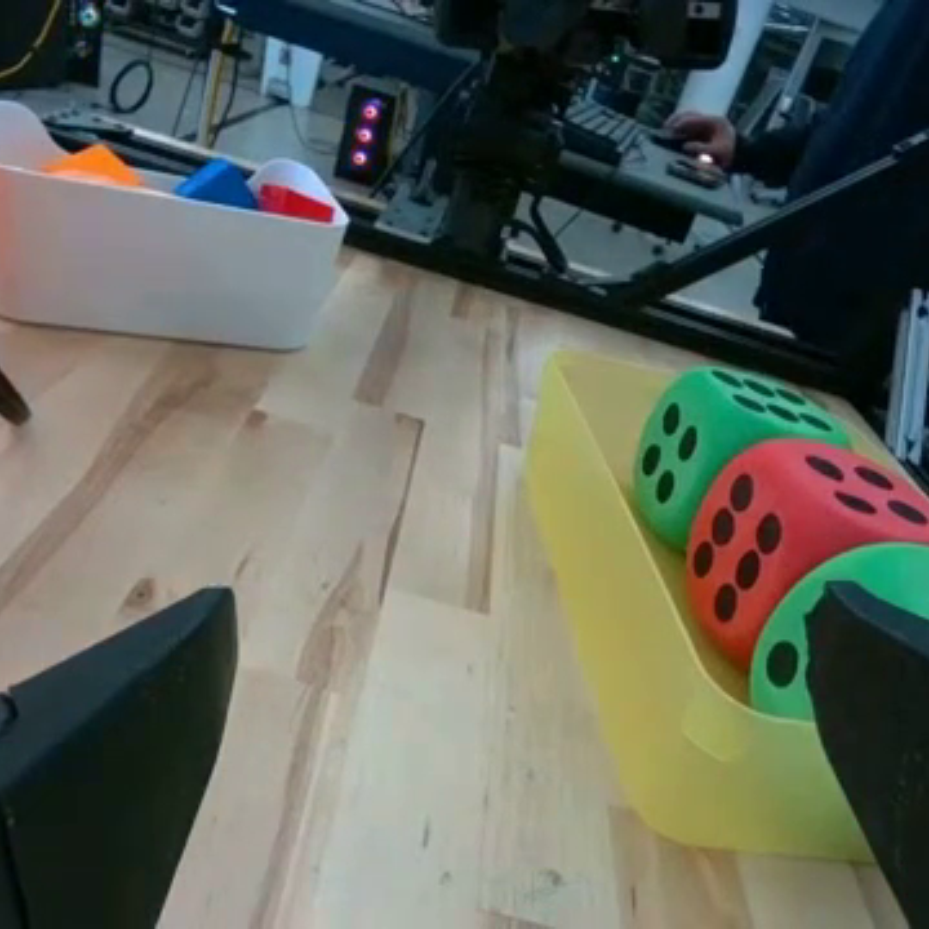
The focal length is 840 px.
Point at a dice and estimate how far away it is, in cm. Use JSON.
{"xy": [803, 501], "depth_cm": 32.8}
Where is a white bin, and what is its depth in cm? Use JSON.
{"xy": [119, 259], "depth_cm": 43.7}
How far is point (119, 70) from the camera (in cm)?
490.5
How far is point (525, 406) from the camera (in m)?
0.534
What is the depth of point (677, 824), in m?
0.264
